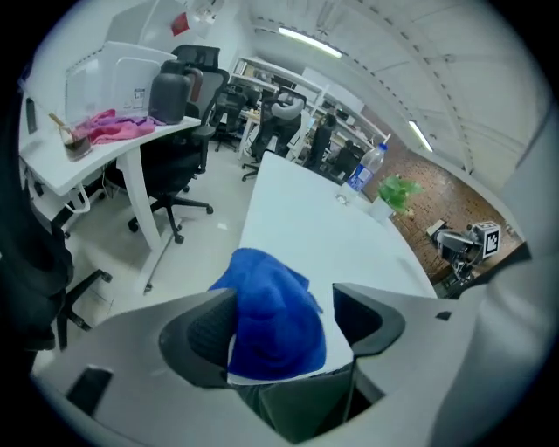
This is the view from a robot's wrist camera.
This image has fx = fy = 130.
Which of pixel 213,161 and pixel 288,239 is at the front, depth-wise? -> Pixel 288,239 is closer to the camera.
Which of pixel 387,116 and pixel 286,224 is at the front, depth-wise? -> Pixel 286,224 is closer to the camera.
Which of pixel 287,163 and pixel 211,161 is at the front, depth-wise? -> Pixel 287,163 is closer to the camera.
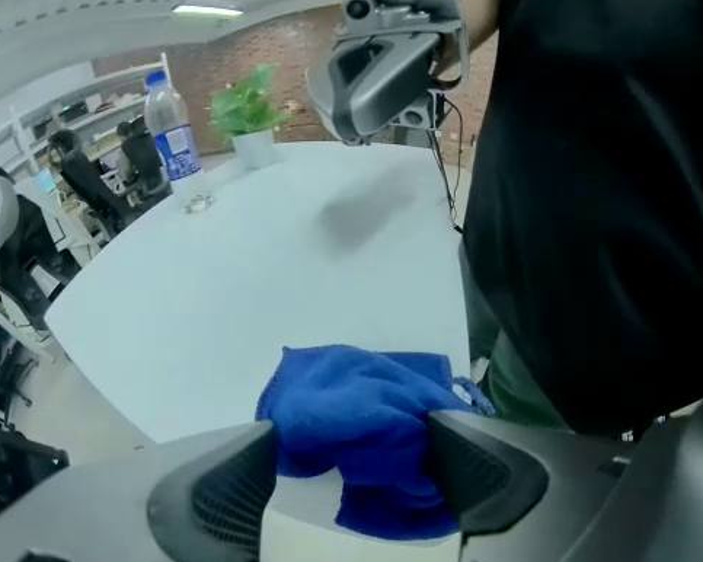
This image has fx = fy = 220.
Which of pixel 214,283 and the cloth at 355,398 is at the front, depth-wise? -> The cloth at 355,398 is closer to the camera.
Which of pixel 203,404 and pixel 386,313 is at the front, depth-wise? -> Pixel 203,404 is closer to the camera.
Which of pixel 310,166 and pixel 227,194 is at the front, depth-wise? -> Pixel 227,194 is closer to the camera.
